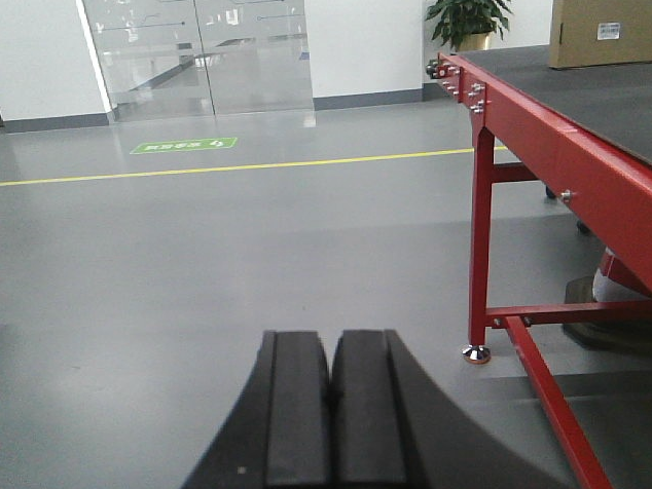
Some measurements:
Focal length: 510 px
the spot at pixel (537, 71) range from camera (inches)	49
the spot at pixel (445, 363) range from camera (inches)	57
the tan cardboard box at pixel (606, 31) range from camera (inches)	47
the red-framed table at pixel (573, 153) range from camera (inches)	29
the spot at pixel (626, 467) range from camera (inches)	44
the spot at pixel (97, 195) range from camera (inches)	113
